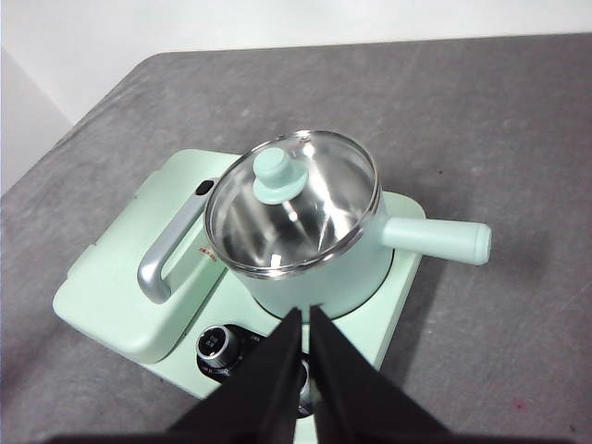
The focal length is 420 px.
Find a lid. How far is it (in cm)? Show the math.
Position in the image: (294, 200)
Edge pixels: (209, 238), (375, 168)
Size in the image = sqrt((375 - 209)**2 + (238 - 168)**2) = 180 px
Real size ~ 15.4 cm
Depth = focal length * real size / size in the image = 420 * 15.4 / 180 = 35.9 cm
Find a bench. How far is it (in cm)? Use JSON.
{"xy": [519, 139], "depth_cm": 51.0}
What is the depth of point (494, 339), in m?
0.375
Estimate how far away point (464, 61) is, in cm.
63.9
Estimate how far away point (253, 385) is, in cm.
8.0
